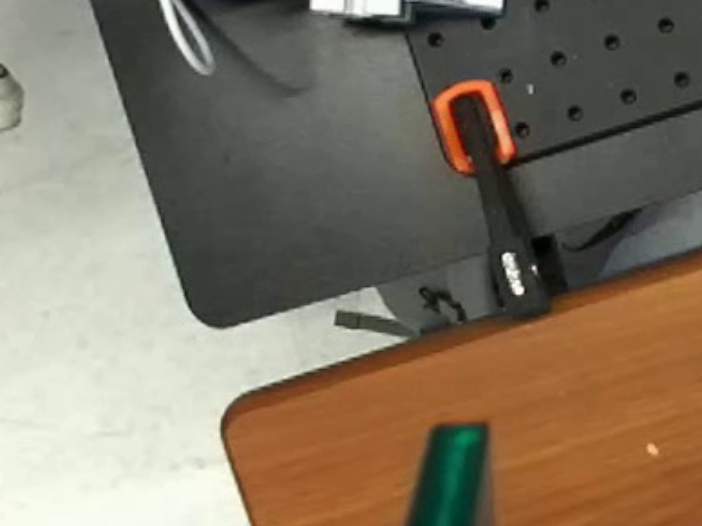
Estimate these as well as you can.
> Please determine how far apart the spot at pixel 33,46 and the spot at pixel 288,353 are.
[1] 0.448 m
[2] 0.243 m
[1]
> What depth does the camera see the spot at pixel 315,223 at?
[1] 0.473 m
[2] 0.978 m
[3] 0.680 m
[3]
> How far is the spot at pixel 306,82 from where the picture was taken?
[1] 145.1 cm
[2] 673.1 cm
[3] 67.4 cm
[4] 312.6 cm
[3]
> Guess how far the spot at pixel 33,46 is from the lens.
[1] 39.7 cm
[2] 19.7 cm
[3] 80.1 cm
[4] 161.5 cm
[4]
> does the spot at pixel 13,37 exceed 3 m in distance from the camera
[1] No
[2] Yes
[1]
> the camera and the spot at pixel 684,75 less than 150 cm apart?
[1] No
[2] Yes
[2]
